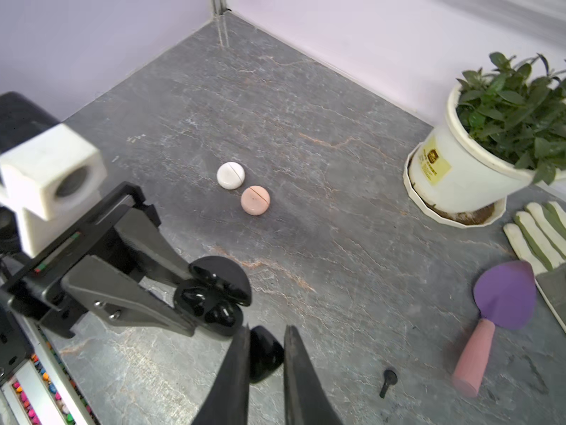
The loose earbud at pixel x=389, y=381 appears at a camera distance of 325 mm.
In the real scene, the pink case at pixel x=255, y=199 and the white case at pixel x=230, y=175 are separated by 63 mm, point to point.
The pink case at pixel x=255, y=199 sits 399 mm from the camera.
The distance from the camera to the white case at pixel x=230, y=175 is 414 mm.
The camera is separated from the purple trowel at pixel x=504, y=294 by 377 mm.
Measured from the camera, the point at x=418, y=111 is 525 mm away.
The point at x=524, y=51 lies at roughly 386 mm from the camera.
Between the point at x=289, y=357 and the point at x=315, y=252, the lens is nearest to the point at x=289, y=357.
